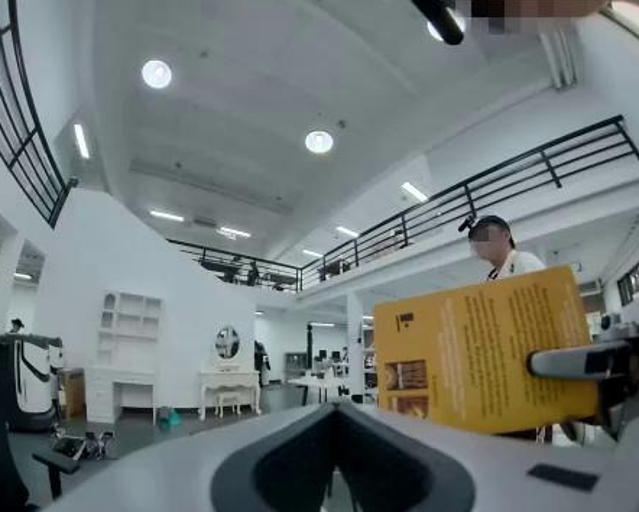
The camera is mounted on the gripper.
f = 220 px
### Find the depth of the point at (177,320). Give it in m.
Roughly 3.17 meters from the viewpoint.

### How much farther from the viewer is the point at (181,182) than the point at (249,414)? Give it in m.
Estimated 3.22 meters.

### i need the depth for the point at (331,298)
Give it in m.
Approximately 4.96 meters.

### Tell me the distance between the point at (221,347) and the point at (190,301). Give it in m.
The distance is about 0.97 meters.

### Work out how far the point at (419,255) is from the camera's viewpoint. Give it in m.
Its depth is about 3.27 meters.

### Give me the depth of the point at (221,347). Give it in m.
Close to 3.46 meters.

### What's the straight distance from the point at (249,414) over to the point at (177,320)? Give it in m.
I get 1.97 meters.

